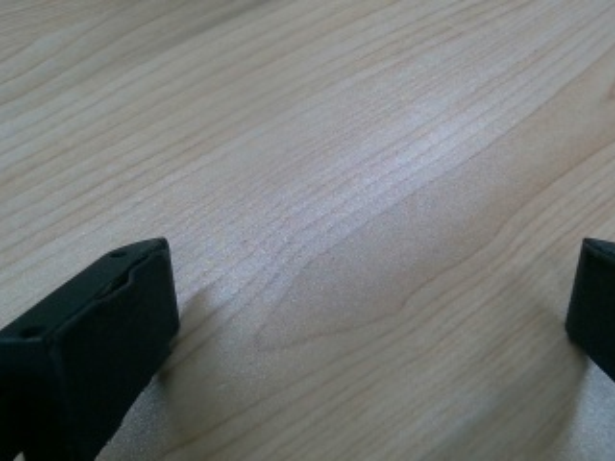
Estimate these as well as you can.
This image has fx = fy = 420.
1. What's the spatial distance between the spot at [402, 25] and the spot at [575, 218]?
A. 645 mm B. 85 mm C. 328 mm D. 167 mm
B
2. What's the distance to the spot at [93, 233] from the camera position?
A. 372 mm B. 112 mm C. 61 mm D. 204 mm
B
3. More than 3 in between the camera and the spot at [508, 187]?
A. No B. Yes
B
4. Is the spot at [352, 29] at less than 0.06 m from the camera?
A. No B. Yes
A
